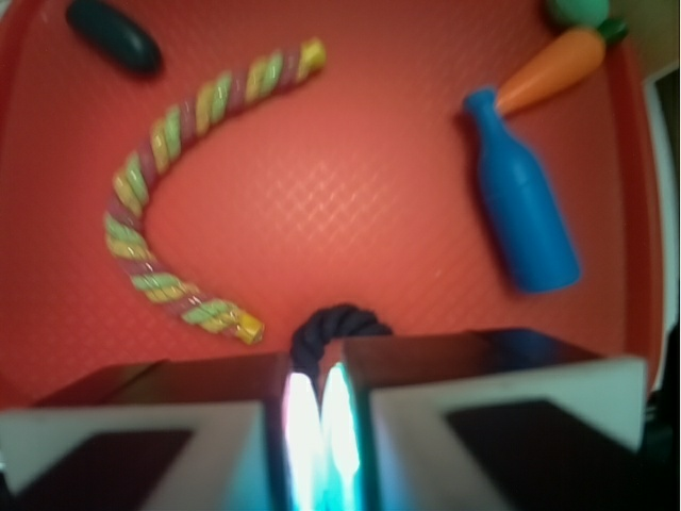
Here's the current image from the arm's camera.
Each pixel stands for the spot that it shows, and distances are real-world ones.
Give me the direct distance from the spot at pixel x=418, y=263 to the spot at pixel x=367, y=111.
Answer: 0.084 m
Estimate the distance from the camera to the spot at pixel x=536, y=209.
Answer: 0.162 m
I want to know how far the spot at pixel x=418, y=263 is from the camera.
Answer: 0.183 m
distance from camera to the spot at pixel x=160, y=329?
Answer: 0.175 m
please estimate depth for the spot at pixel x=180, y=306
Answer: 0.165 m
What is the depth value of the spot at pixel x=294, y=194?
Answer: 0.180 m
